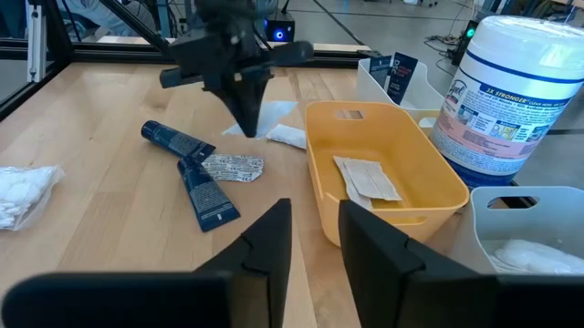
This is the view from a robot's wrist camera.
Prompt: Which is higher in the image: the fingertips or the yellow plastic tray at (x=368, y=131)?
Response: The yellow plastic tray at (x=368, y=131).

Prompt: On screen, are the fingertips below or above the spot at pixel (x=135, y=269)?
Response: Above.

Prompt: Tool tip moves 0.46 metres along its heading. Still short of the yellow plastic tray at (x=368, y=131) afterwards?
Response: Nope.

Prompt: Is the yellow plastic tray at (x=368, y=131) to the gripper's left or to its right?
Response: Right.

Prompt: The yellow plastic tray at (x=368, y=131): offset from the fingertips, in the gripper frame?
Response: Right 0.103 metres / down 0.058 metres / forward 0.333 metres.

